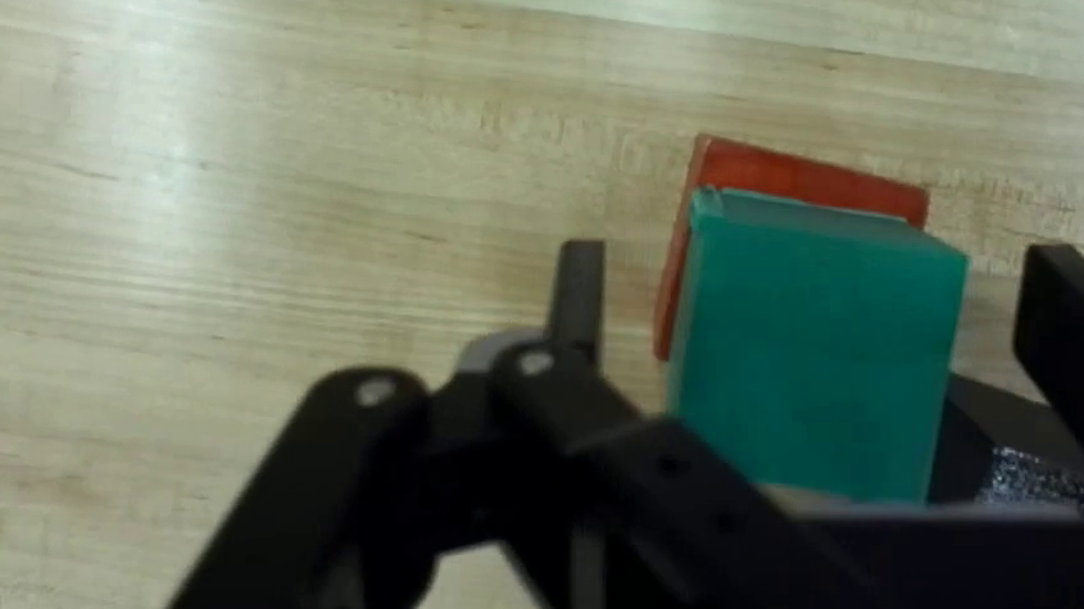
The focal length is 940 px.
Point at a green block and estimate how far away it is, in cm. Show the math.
Location: (819, 345)
Edges: (676, 323), (949, 371)
Apparent span = √((949 - 676)² + (371 - 323)²) = 277 px
Physical span ≈ 4.8 cm
Depth = focal length · physical span / apparent span = 940 · 4.8 / 277 = 16.3 cm
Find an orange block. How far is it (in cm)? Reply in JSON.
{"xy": [806, 176], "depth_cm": 20.1}
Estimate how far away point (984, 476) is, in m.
0.186
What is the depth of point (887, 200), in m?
0.199
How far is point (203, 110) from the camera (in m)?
0.256
